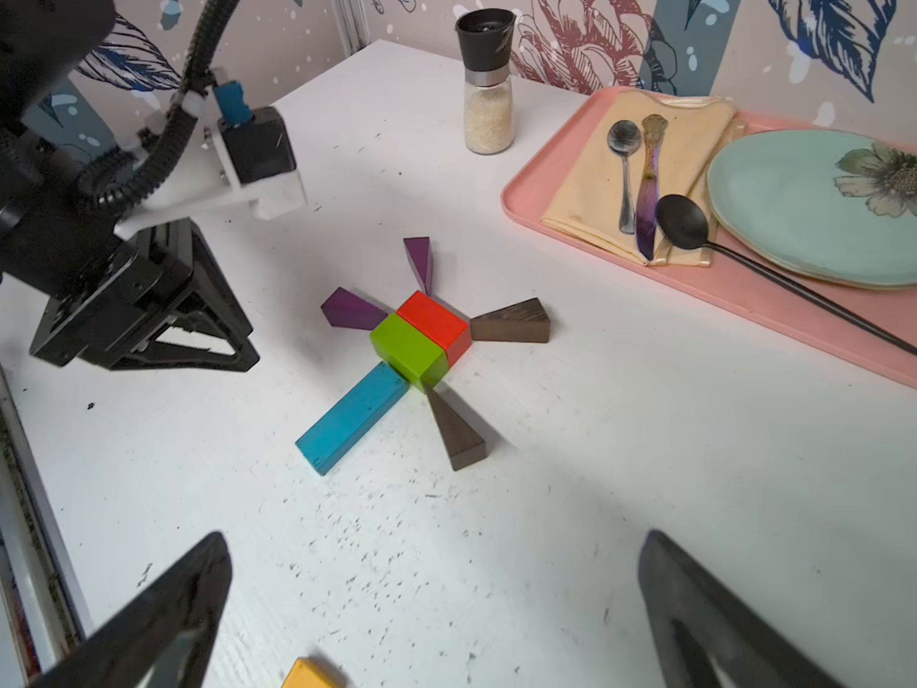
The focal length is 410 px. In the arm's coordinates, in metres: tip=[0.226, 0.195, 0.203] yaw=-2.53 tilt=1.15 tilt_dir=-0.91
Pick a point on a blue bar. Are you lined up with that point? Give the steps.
Blue bar: pixel (375, 394)
Spot straight below the gripper: (472, 631)
Error right in the picture ~ -0.068 m
Error up in the picture ~ 0.143 m
Picture right, in the arm's axes = (cos(yaw), sin(yaw)) = (cos(-2.53), sin(-2.53)) = (-0.819, -0.574)
Picture up, in the arm's axes = (-sin(yaw), cos(yaw)) = (0.574, -0.819)
Move = error right * picture right + error up * picture up = -0.068 * (-0.819, -0.574) + 0.143 * (0.574, -0.819) = (0.138, -0.078) m
Goal = tip + move = (0.226, 0.195) + (0.138, -0.078) = (0.364, 0.117) m
Length of the move = sqrt(0.138**2 + (-0.078)**2) = 0.159 m
Lined up (within 0.02 m)? 0.159 >= 0.02, so no
